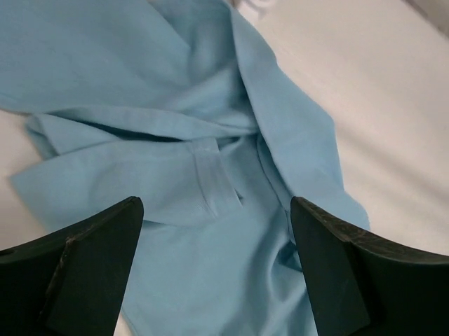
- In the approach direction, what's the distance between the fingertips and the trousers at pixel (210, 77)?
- 8.6in.
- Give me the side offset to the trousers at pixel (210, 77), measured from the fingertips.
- Left by 0.5in.
